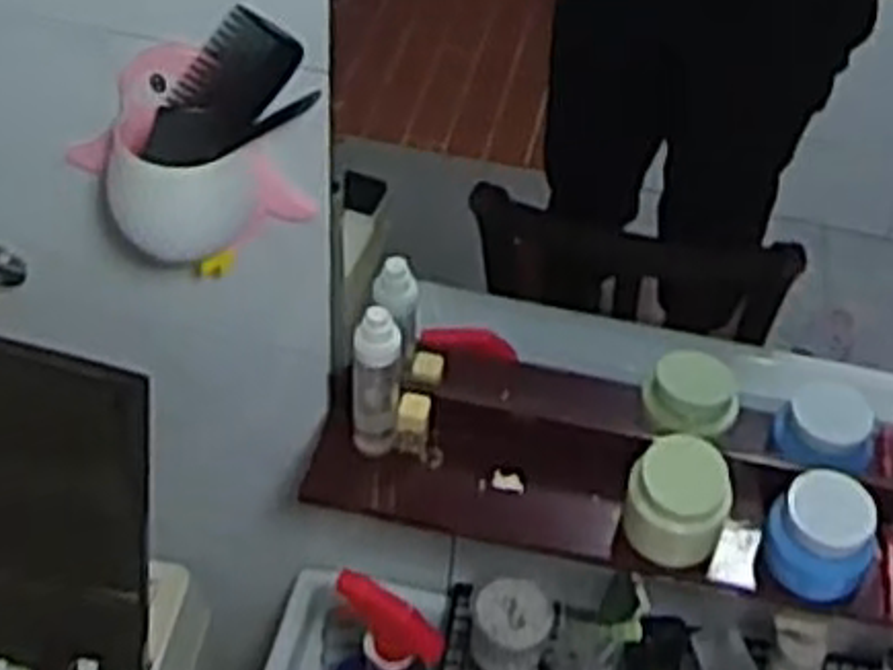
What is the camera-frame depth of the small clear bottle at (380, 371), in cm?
104.9
